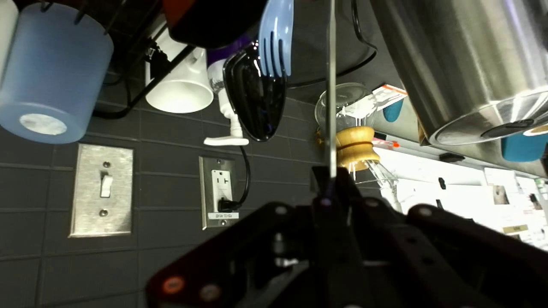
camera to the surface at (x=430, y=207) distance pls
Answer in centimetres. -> around 12.0 centimetres
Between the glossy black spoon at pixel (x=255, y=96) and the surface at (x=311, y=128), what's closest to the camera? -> the glossy black spoon at pixel (x=255, y=96)
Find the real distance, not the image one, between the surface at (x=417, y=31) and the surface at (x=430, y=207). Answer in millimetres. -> around 212 millimetres
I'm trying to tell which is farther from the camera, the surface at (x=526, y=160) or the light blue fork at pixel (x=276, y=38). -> the surface at (x=526, y=160)
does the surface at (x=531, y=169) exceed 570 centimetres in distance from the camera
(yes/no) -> no
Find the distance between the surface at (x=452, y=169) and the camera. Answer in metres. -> around 1.567 metres
